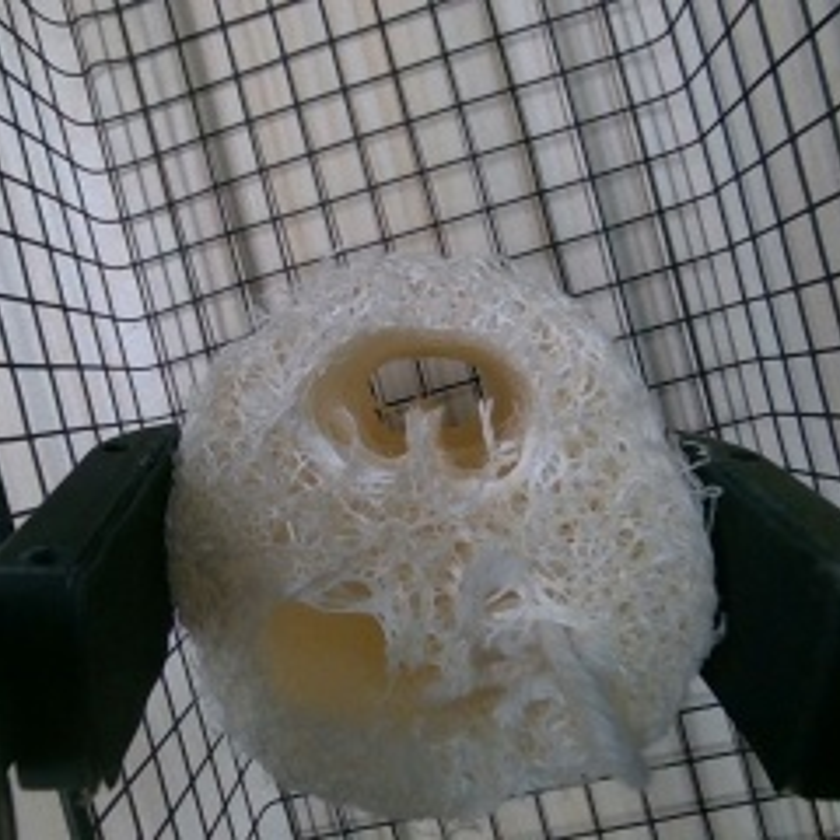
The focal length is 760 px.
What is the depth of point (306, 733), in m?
0.081
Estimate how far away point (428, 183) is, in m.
0.187
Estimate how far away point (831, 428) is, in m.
0.175
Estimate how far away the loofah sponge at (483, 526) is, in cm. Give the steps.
Physical size ≈ 5.9 cm
Opposite edges: (173, 587), (695, 485)
Apparent size = √((695 − 173)² + (587 − 485)²) = 532 px
Distance from the camera = focal length × physical size ÷ apparent size = 760 × 5.9 ÷ 532 = 8.4 cm
